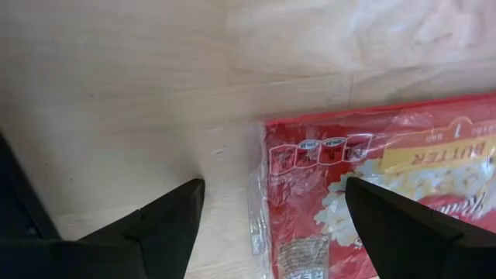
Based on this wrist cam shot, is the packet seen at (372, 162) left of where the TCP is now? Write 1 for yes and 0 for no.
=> 0
